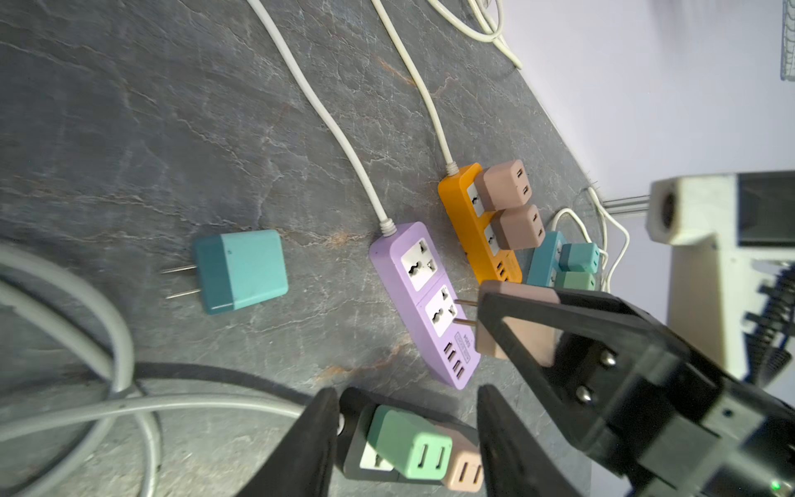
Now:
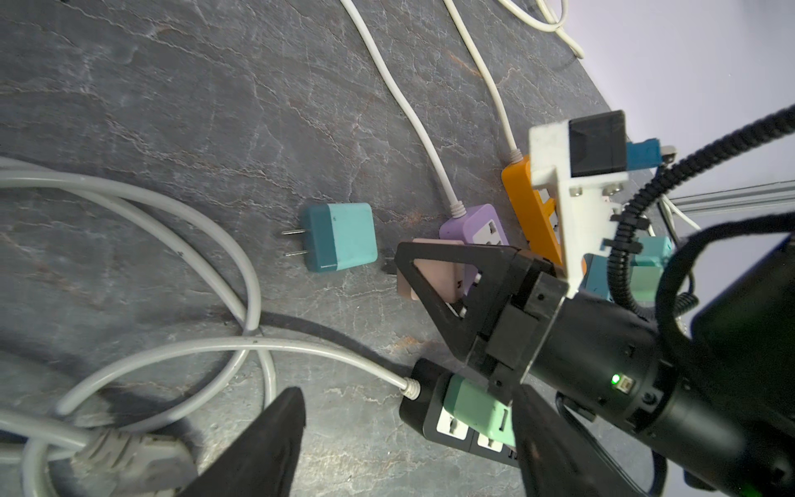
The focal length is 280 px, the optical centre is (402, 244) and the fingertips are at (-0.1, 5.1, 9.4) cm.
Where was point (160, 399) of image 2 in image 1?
out of view
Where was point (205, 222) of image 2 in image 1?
[44, 268]
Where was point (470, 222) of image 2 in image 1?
[399, 242]
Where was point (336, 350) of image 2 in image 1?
[239, 398]
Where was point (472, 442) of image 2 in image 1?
[399, 474]
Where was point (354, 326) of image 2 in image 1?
[266, 364]
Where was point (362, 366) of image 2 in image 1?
[275, 410]
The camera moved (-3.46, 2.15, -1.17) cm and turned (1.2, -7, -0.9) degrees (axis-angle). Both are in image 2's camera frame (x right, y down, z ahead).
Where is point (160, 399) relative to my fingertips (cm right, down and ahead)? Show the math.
Match in image 1: out of view, so can't triangulate
Estimated depth ≈ 15.1 cm
Right of the camera ≈ -13.1 cm
Down from the camera ≈ 7.8 cm
From the fingertips = (right, down, depth) - fingertips = (-13.1, 7.8, 15.1) - (-0.1, 5.1, 9.4) = (-13.0, 2.7, 5.7) cm
Between the fingers? no
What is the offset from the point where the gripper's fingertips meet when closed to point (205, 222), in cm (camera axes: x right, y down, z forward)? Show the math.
Match in image 1: (44, 268)
Lens distortion: small
With the camera's turn undone = (44, 268) rotated by (-1.2, 7, 0.9) degrees = (122, 266)
Shift in x = 122 - 205 = -83 px
Pixels from centre = 122 - 402 = -280 px
Depth = (focal length * move right - pixels from centre * move ahead) / shift = (280 * (-3.46) - (-280) * (-1.17)) / (-83) = (-968.8 - 327.6) / (-83) = -1296.4 / (-83) = 15.6 cm
Right of the camera = (x - centre x) * depth / focal length = (205 - 402) * 15.6 / 280 = -11.0 cm
Down from the camera = (y - centre y) * depth / focal length = (222 - 244) * 15.6 / 280 = -1.2 cm
From the fingertips = (right, down, depth) - fingertips = (-11.0, -1.2, 15.6) - (-0.1, 5.1, 9.4) = (-10.9, -6.3, 6.2) cm
Between the fingers? no
